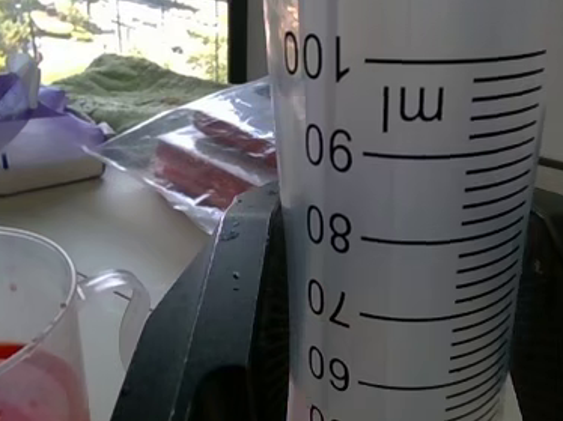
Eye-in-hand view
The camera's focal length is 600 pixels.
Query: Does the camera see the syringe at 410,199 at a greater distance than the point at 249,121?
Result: nope
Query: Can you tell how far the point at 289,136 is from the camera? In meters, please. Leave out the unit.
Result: 0.070
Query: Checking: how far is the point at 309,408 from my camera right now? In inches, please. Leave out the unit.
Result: 3.3
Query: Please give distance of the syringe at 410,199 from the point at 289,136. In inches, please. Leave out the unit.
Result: 0.6
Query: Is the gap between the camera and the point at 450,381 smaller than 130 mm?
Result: yep
